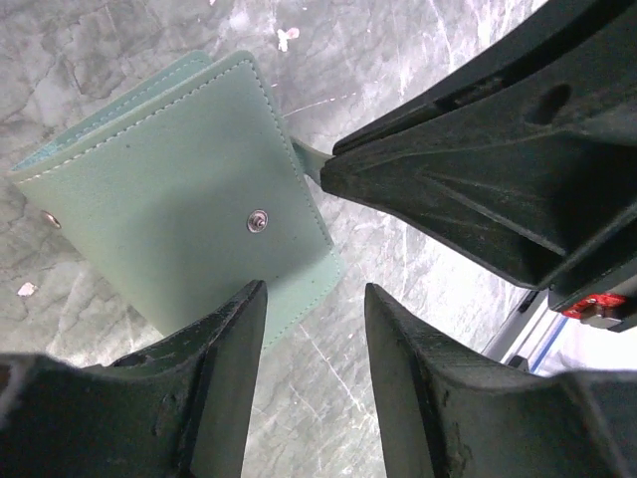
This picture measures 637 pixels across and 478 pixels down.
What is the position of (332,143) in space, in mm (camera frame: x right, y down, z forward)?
(7, -46, 185)

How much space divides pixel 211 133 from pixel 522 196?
0.093m

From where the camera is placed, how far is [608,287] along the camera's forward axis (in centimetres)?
9.4

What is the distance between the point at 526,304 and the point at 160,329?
0.368 metres

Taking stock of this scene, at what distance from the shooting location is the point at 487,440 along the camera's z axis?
1.87 inches

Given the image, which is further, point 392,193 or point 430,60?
point 430,60

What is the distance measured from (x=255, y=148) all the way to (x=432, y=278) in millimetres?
169

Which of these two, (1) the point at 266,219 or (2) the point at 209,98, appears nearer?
(2) the point at 209,98

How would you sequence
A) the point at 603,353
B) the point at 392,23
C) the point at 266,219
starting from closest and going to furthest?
the point at 266,219, the point at 392,23, the point at 603,353

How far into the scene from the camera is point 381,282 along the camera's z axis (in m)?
0.227

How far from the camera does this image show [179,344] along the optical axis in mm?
84

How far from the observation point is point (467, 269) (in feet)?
0.934

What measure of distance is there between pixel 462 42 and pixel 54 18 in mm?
207

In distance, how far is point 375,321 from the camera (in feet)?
0.411

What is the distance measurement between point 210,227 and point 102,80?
57 millimetres

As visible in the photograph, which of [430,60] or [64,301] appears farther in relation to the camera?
[430,60]

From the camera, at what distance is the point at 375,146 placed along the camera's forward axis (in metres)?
0.117

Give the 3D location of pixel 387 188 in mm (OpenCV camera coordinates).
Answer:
(23, -17, 128)

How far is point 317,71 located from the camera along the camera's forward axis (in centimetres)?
17.1

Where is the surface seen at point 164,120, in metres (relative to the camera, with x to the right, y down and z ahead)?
(-0.044, -0.035, 0.112)

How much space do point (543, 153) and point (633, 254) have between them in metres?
0.030

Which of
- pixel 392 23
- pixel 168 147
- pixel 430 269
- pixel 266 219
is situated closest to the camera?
pixel 168 147

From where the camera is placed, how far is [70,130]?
0.389 ft
